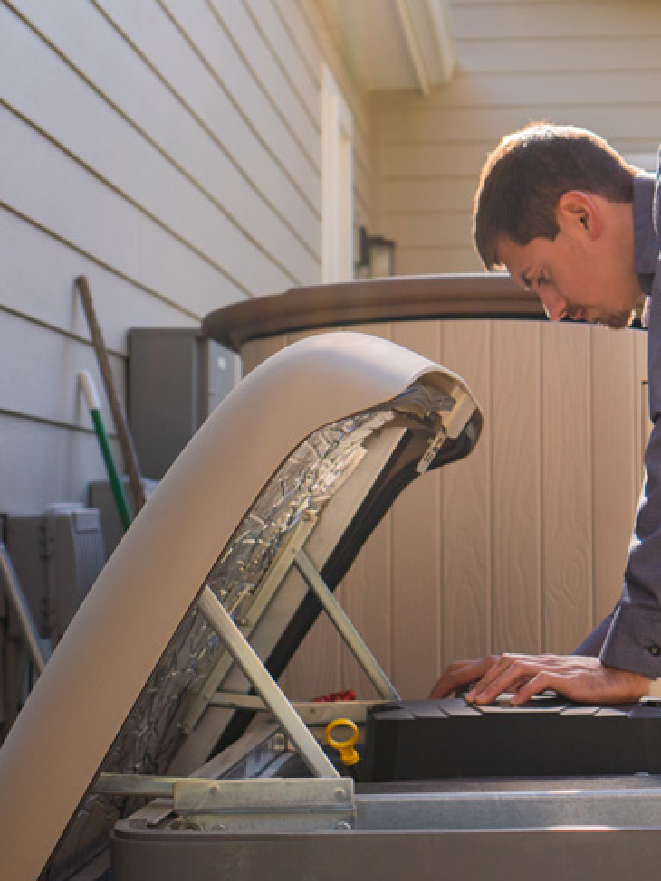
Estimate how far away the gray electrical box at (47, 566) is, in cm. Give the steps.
Edge pixels: (54, 505), (54, 646)
Physical span ≈ 27.5 cm
Apparent span = 646 - 505 = 141 px
Focal length ≈ 1230 px
Distance = focal length × physical span / apparent span = 1230 × 27.5 / 141 = 239.9 cm
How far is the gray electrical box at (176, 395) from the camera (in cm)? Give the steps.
Edge pixels: (157, 328), (157, 480)
Physical span ≈ 38.9 cm
Apparent span = 480 - 328 = 152 px
Distance = focal length × physical span / apparent span = 1230 × 38.9 / 152 = 314.8 cm
